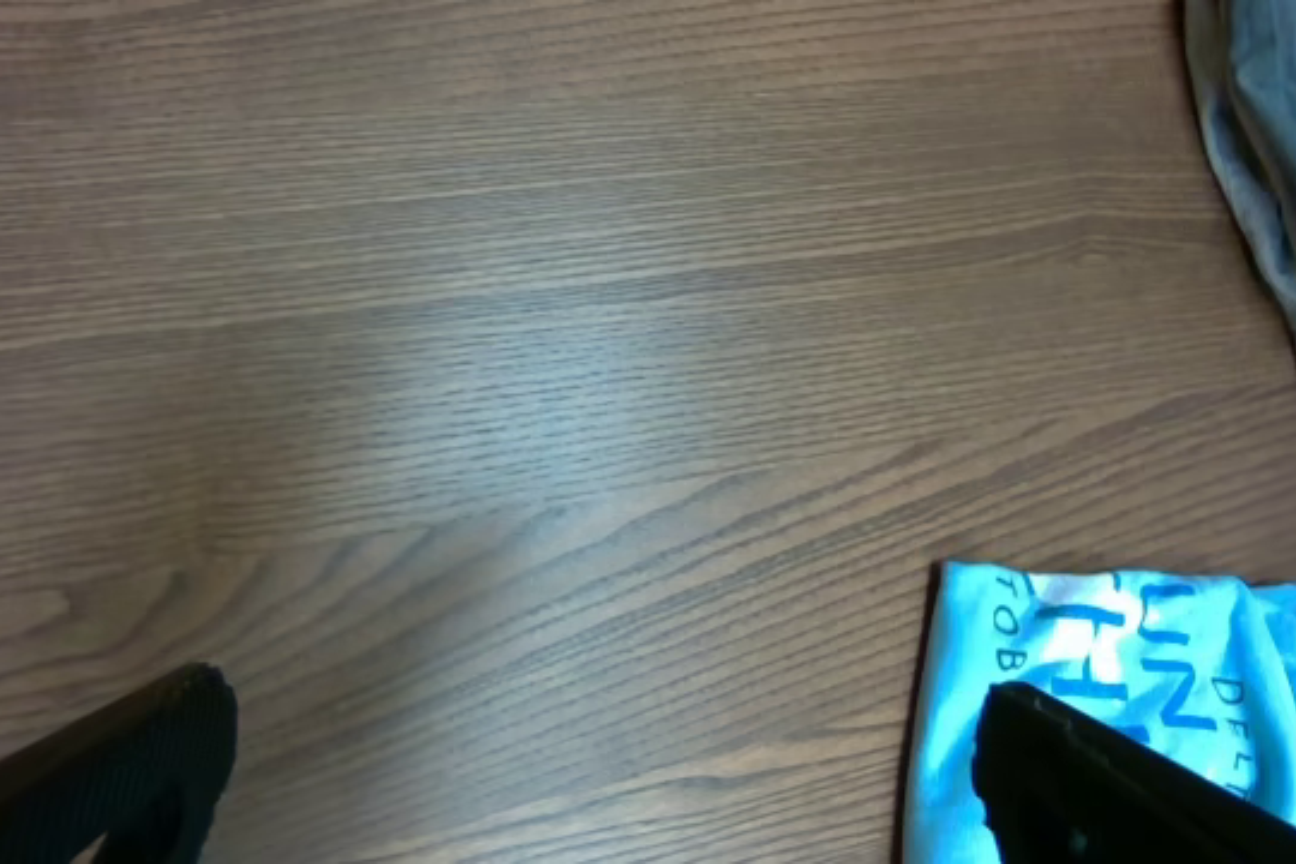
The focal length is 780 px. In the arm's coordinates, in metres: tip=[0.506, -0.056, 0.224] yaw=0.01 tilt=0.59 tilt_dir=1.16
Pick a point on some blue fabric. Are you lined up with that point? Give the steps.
Blue fabric: pixel (1191, 658)
Where the gripper would land: (458, 557)
Error right in the image ≈ 0.340 m
Error up in the image ≈ -0.050 m
Image right, in the arm's axes = (cos(yaw), sin(yaw)) = (cos(0.01), sin(0.01)) = (1.000, 0.010)
Image up, in the arm's axes = (-sin(yaw), cos(yaw)) = (-0.010, 1.000)
Move = error right * image right + error up * image up = 0.340 * (1.000, 0.010) + (-0.050) * (-0.010, 1.000) = (0.341, -0.047) m
Target = tip + move = (0.506, -0.056) + (0.341, -0.047) = (0.847, -0.103) m
Length of the move = sqrt(0.341^2 + (-0.047)^2) = 0.344 m
Lined up (within 0.02 m)? 0.344 >= 0.02, so no
